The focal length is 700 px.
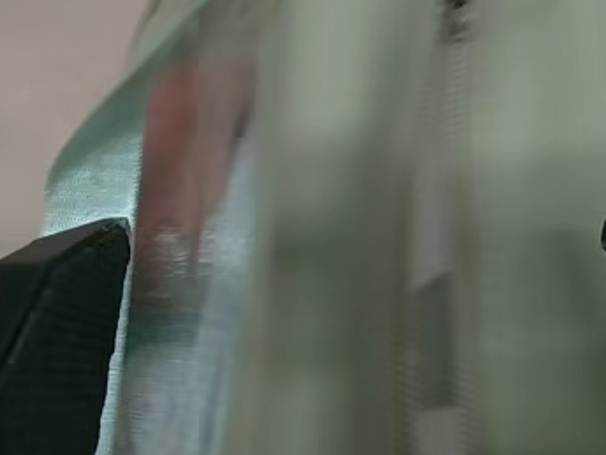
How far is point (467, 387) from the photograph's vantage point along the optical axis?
0.338 ft

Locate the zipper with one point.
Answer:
[451, 184]

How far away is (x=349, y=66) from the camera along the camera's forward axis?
103mm

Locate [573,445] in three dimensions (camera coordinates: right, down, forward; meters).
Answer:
(0.039, 0.032, 0.104)

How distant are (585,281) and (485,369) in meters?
0.021

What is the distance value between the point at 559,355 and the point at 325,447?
0.037 metres

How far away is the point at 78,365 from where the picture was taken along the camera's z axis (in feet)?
0.272

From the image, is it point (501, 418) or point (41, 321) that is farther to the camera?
point (501, 418)

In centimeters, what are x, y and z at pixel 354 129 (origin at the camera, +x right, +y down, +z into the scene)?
(0.8, -1.4, 10.1)

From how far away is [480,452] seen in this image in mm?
105

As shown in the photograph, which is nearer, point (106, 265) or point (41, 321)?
point (41, 321)

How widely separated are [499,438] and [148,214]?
0.065 metres

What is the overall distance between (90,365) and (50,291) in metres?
0.016

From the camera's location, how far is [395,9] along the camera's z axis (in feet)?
0.356

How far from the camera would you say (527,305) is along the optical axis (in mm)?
106

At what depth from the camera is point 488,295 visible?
0.107 meters

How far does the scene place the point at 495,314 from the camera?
0.106 meters
